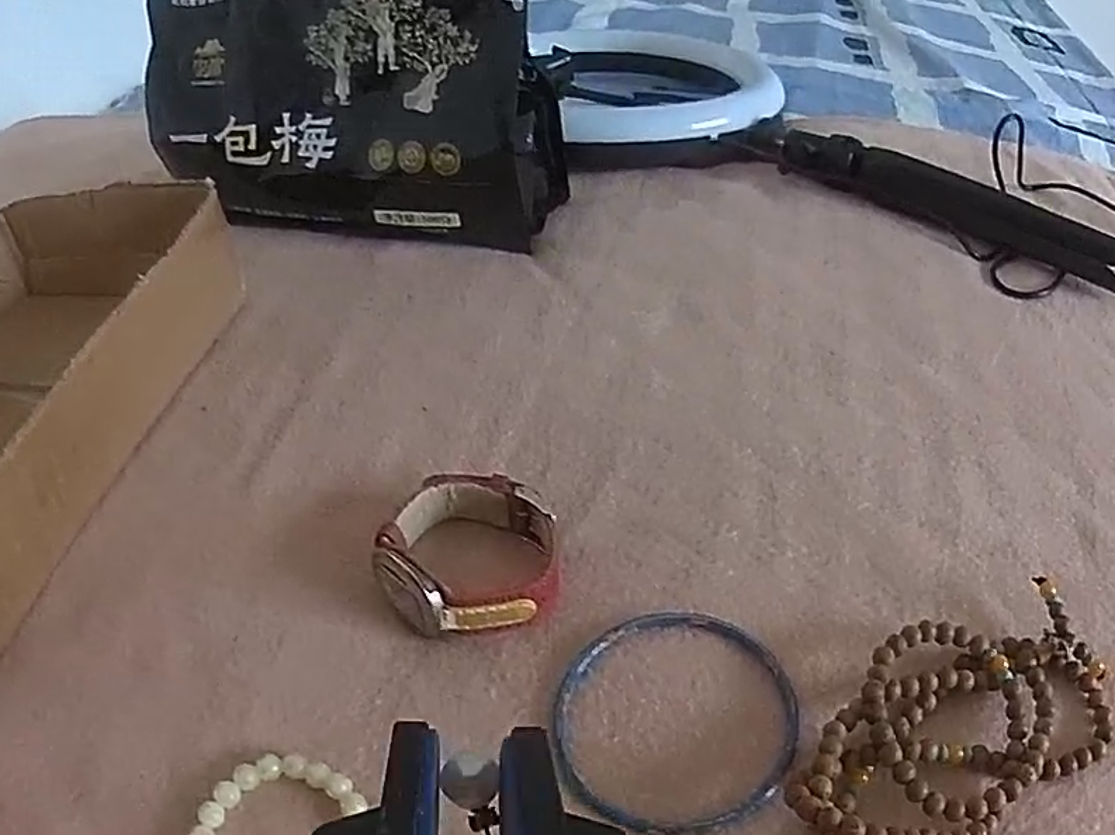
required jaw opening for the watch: 6 cm.
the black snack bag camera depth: 41 cm.
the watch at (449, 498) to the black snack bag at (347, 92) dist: 24 cm.
